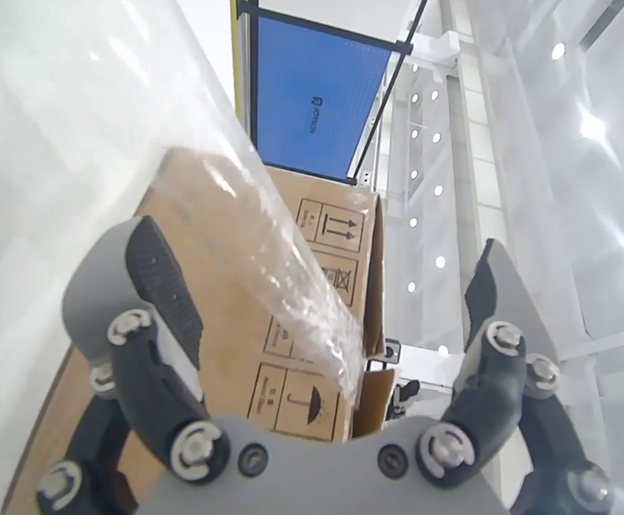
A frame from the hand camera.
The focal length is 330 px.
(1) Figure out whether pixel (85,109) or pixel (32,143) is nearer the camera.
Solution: pixel (32,143)
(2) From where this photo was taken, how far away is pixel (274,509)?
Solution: about 5.5 centimeters
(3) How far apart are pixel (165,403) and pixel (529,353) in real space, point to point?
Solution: about 8.4 centimeters
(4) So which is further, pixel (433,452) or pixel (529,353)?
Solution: pixel (529,353)
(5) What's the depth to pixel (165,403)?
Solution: about 7.0 centimeters
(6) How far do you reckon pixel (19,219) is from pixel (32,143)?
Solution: about 3.2 centimeters
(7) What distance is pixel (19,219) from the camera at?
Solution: about 13.5 centimeters
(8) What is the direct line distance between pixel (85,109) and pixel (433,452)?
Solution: about 19.2 centimeters
